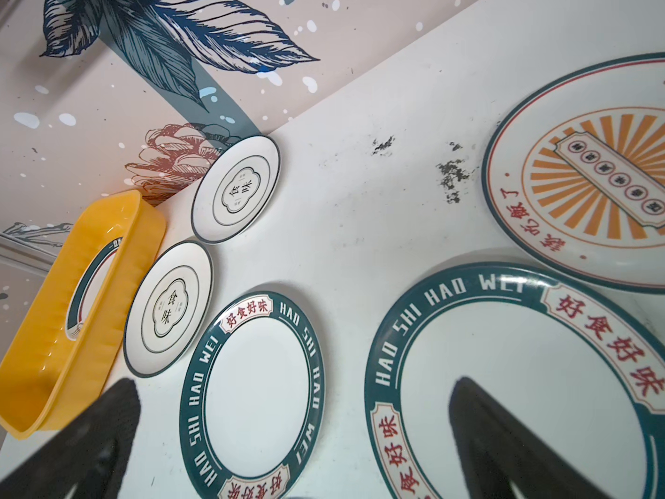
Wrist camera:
Is the round white green-rimmed plate seen at (613, 173) left or right of the fingertips from this viewpoint? -> Right
Name the horizontal side of the gripper, as seen in the picture, where the lettered green-rimmed plate seen at (507, 326) is. -> Right
Would the fingertips undershoot the lettered green-rimmed plate seen at (507, 326) if the gripper advanced 0.2 meters? -> No
